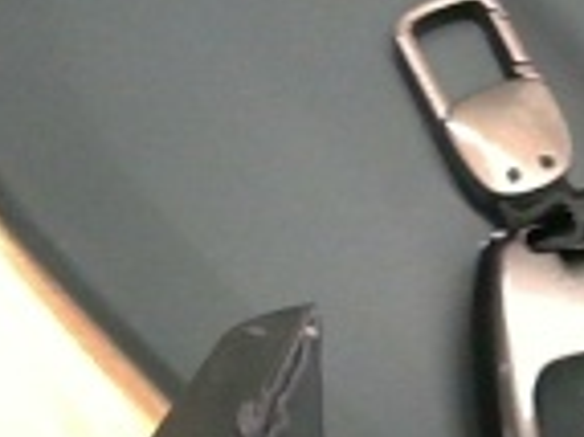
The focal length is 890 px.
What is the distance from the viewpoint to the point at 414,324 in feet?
0.513

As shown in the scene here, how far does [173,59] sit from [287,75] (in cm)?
2.1

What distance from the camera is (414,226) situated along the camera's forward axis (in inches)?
6.37

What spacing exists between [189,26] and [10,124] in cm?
3.7

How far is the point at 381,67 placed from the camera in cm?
17.2

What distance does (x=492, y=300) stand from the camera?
0.146 metres

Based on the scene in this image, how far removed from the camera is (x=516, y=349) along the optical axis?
0.141 meters

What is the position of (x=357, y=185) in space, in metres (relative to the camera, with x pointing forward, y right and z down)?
(0.165, 0.013, -0.006)

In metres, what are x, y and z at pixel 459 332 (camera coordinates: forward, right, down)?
(0.155, 0.030, 0.020)

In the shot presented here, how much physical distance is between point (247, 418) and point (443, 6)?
0.119 meters

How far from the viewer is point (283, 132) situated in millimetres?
170

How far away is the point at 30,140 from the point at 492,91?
85mm

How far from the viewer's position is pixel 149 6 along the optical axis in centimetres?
18.0

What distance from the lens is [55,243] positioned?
0.168 m

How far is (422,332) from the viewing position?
0.156 meters

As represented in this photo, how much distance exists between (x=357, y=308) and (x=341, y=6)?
0.195 feet

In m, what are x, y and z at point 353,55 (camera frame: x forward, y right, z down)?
(0.174, 0.012, -0.031)
